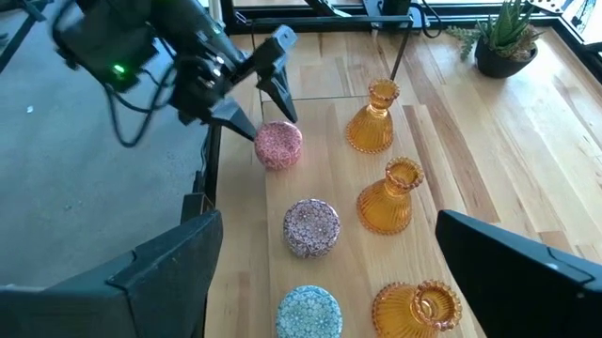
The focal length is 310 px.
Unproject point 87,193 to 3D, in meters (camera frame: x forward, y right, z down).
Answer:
(1.339, -0.974, 0.113)

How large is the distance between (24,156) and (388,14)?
172.6 cm

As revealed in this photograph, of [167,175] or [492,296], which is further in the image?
[167,175]

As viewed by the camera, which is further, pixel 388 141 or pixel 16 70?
pixel 16 70

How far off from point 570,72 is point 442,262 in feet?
1.756

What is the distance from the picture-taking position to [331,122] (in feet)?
1.531

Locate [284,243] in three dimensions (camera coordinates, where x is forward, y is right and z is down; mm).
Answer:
(362, -26, 89)

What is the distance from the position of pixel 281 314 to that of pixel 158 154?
4.559 feet

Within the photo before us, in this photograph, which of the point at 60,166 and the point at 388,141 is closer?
the point at 388,141

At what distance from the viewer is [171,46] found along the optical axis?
0.338m

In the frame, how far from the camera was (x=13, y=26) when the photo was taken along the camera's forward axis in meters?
2.079

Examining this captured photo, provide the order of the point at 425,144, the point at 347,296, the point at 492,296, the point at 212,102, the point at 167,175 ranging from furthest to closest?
1. the point at 167,175
2. the point at 425,144
3. the point at 212,102
4. the point at 347,296
5. the point at 492,296

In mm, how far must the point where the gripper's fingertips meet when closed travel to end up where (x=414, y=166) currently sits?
235

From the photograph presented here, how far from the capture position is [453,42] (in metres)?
0.649

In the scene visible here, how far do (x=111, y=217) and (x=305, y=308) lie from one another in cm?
130.0

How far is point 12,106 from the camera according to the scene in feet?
5.288

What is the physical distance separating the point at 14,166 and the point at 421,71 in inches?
70.15

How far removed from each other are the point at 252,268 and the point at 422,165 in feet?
0.981

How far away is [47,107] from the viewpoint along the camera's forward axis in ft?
5.292

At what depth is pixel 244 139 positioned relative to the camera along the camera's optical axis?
0.497m

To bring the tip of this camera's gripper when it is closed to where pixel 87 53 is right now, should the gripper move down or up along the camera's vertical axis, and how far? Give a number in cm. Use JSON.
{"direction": "up", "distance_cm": 13.3}

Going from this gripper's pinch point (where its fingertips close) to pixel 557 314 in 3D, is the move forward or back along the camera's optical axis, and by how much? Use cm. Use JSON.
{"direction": "back", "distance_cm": 4.7}

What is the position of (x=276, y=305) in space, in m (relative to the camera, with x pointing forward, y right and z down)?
(0.326, -0.033, 0.147)

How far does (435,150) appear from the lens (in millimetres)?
496

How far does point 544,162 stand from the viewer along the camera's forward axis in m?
0.488

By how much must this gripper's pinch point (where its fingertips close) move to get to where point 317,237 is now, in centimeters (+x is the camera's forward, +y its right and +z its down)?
(21.7, 0.1, 5.5)

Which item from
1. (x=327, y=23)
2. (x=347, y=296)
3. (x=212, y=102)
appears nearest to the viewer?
(x=347, y=296)
